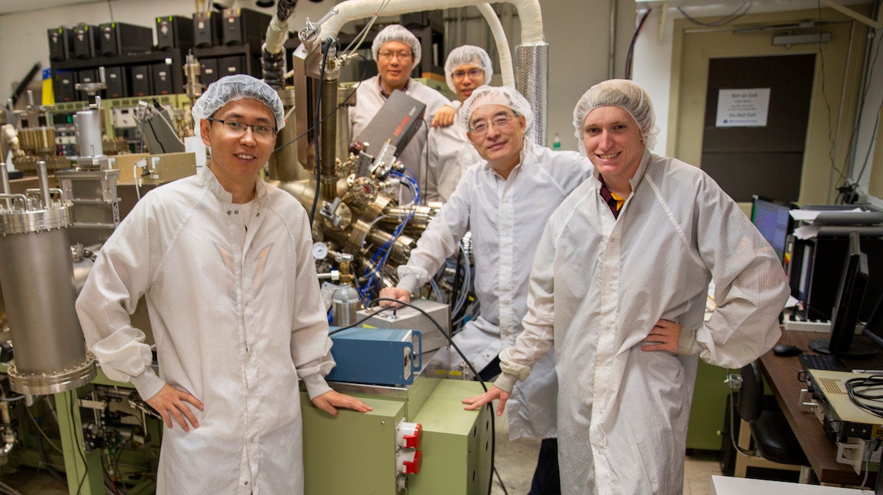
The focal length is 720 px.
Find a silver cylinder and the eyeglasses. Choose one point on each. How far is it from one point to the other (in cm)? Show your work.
Silver cylinder: at (534, 84), depth: about 254.4 cm
Eyeglasses: at (244, 127), depth: about 160.4 cm
Difference in the image plane: about 82.2 cm
Depth difference = 254.4 - 160.4 = 94.0 cm
Distance = sqrt(difference in the image plane^2 + depth difference^2) = sqrt(82.2^2 + 94.0^2) = 124.9 cm
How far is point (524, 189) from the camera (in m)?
2.139
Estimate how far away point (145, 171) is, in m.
2.118
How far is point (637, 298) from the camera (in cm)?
162.3
